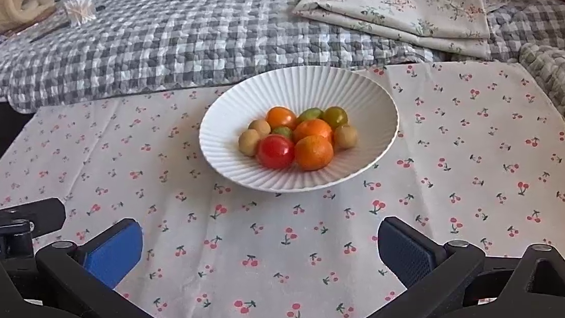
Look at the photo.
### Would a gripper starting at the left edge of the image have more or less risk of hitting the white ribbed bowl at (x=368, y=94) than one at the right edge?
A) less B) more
A

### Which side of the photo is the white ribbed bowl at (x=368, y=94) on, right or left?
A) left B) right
B

